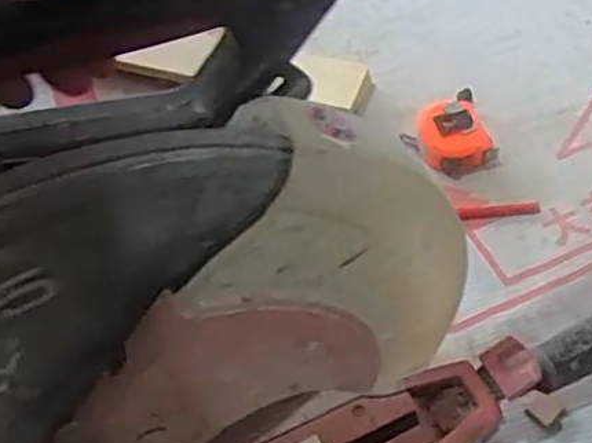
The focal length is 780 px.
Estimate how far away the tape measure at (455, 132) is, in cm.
76.5
